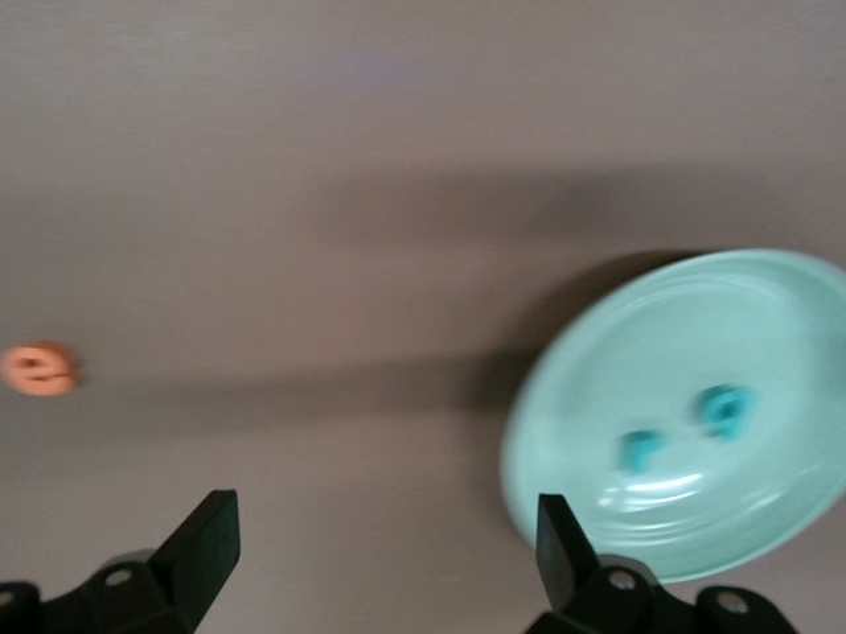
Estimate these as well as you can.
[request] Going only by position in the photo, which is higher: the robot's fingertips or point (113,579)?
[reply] the robot's fingertips
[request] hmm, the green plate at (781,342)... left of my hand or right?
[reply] right
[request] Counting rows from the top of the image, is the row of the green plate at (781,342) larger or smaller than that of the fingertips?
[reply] smaller
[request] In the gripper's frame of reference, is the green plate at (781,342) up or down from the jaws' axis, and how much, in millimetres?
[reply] up: 35 millimetres
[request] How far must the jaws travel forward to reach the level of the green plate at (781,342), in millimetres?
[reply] 104 millimetres
